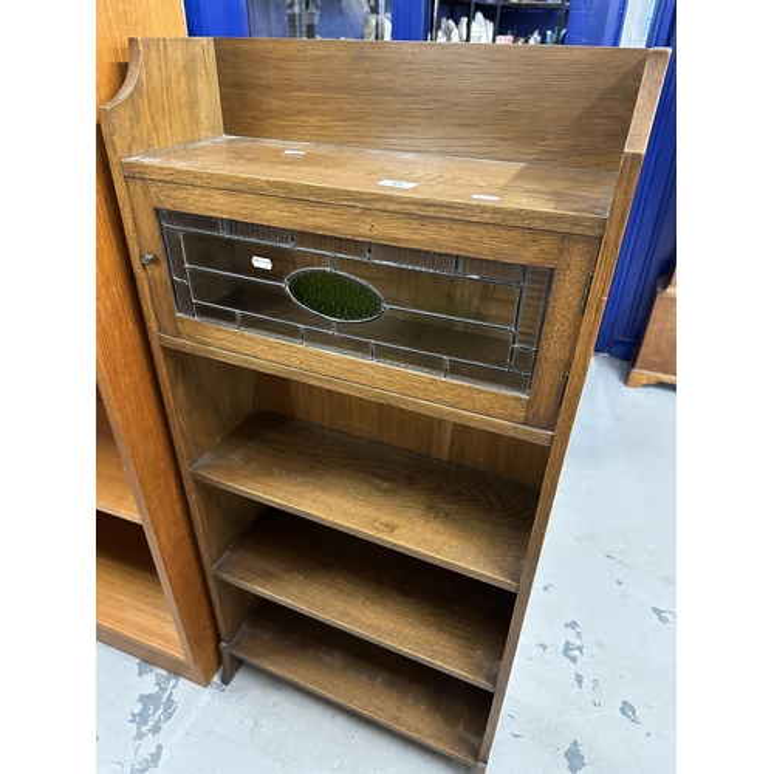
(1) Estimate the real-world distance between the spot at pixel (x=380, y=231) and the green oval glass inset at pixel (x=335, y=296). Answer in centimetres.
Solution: 13.6
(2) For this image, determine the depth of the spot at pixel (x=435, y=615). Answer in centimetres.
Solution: 123.4
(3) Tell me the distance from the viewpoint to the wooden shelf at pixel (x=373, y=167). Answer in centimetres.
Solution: 89.5
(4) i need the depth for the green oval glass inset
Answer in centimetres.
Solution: 92.8
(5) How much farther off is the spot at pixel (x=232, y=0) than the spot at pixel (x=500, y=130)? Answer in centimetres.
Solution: 23.0
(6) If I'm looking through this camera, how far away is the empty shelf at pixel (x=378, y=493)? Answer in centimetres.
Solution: 115.3
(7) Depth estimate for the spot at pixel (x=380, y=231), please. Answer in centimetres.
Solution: 82.1
